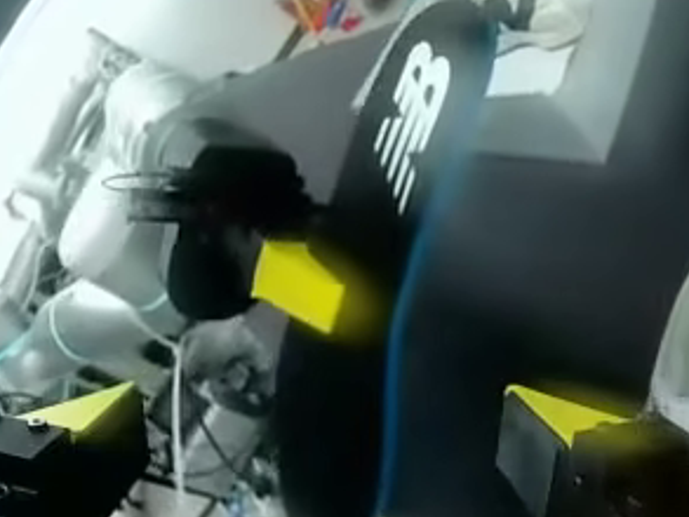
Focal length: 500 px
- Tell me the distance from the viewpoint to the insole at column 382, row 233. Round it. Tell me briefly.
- It's roughly 17 centimetres from the lens.
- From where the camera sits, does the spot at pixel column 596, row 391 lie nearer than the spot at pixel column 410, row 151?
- No
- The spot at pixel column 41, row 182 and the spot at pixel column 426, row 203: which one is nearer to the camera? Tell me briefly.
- I'd say the spot at pixel column 426, row 203.
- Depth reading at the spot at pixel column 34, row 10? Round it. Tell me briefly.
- About 336 centimetres from the camera.
